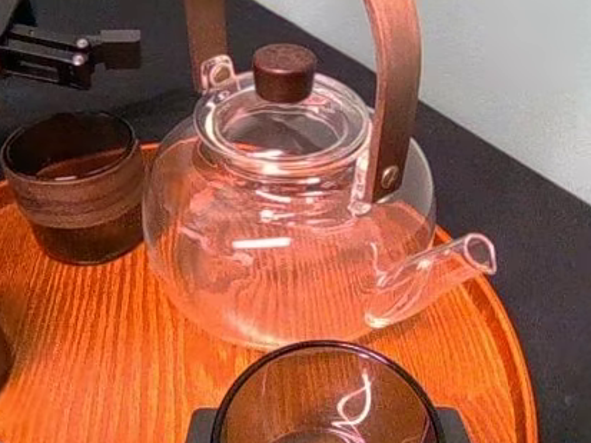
Operator: Quick one: depth of the round wooden tray?
Robot: 26 cm.
Operator: Quick one: depth of the ribbed brown cup?
Robot: 28 cm.
Operator: how wide the ribbed brown cup is?
Robot: 7 cm.
